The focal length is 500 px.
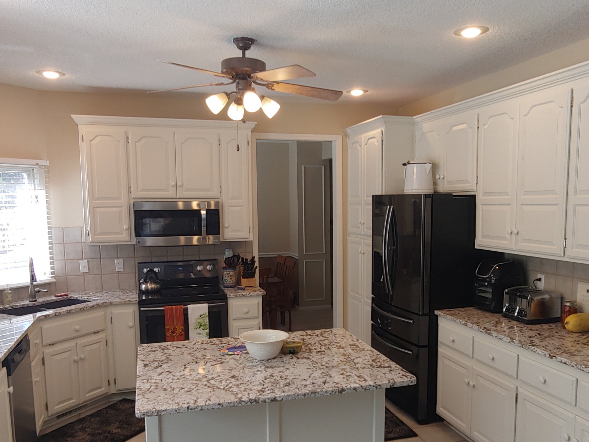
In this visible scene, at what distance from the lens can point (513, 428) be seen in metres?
2.73

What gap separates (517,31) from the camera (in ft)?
9.54

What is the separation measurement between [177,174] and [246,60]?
1.82 meters

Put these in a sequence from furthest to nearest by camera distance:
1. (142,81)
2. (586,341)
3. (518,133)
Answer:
(142,81)
(518,133)
(586,341)

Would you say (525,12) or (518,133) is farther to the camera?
(518,133)

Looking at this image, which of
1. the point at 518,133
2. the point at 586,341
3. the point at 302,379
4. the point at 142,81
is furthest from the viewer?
the point at 142,81

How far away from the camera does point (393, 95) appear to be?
468 centimetres

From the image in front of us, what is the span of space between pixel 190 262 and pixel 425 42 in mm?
2577

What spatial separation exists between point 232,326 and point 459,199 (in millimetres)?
2128

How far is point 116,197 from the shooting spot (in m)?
4.30

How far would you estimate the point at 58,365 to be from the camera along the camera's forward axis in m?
3.68

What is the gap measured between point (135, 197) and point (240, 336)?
218cm

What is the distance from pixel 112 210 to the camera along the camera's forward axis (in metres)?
4.29

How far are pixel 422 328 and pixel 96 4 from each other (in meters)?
2.77

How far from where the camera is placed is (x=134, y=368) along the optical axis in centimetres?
414

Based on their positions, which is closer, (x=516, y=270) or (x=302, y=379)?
(x=302, y=379)

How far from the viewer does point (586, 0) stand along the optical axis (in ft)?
8.08

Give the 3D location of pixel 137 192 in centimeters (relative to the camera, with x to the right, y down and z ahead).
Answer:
(-132, -23, 434)

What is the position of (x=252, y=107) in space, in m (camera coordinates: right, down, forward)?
(-0.21, -0.57, 2.62)

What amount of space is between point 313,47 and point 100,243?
2.41 m

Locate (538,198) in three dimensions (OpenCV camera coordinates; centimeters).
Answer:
(144, -12, 292)

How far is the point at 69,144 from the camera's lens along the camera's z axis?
14.8 ft

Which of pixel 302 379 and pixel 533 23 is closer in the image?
pixel 302 379
